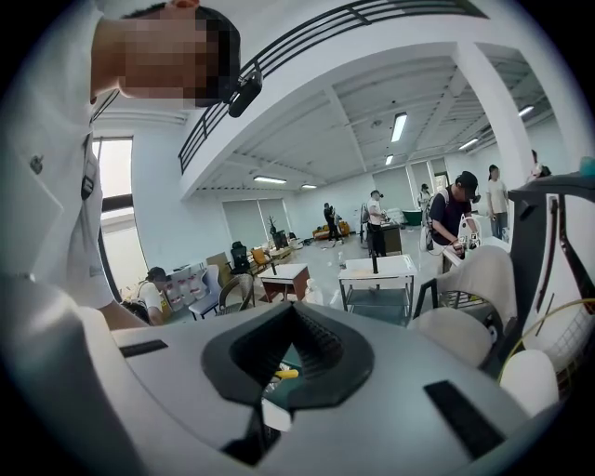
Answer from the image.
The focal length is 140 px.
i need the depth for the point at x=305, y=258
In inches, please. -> Roughly 174.3 in
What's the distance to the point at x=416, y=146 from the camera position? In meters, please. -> Roughly 3.187 m
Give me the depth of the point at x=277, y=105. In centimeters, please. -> Roughly 119.6 cm
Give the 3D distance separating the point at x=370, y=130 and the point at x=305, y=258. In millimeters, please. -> Roughly 3873 mm
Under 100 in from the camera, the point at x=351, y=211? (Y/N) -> N
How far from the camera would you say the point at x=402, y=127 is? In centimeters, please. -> Roughly 177.3 cm
